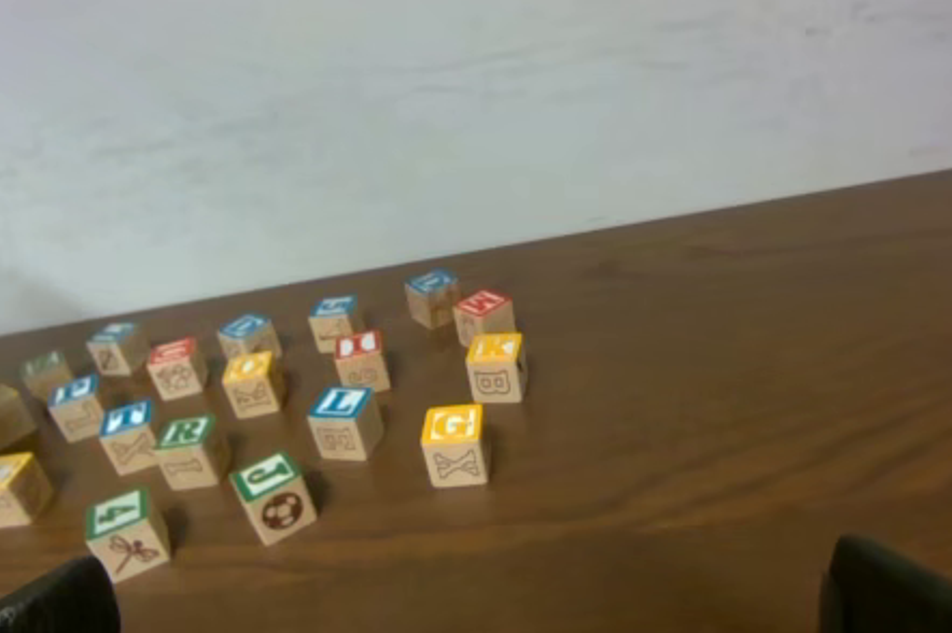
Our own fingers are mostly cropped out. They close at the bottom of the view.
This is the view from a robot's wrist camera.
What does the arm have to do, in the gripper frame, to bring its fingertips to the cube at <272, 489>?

Move the gripper 9.0 cm to the left, 12.9 cm down and 21.1 cm forward.

